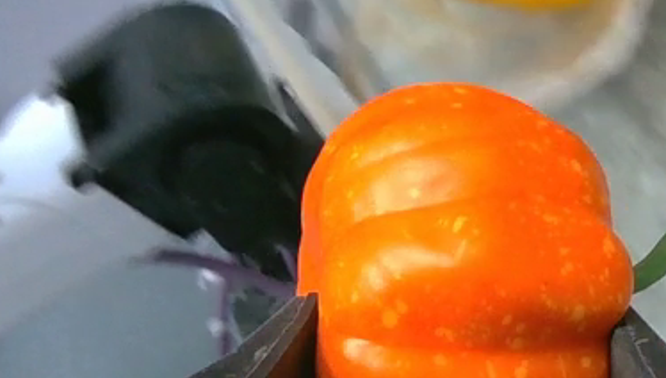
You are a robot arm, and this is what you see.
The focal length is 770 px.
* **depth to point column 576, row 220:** 120 millimeters
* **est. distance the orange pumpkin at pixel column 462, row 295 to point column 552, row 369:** 19 millimeters
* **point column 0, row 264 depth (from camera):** 328 millimeters
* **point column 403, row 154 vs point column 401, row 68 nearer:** point column 403, row 154
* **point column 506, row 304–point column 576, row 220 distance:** 20 millimeters
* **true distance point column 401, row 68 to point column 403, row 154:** 299 millimeters
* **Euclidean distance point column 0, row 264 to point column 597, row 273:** 270 millimeters
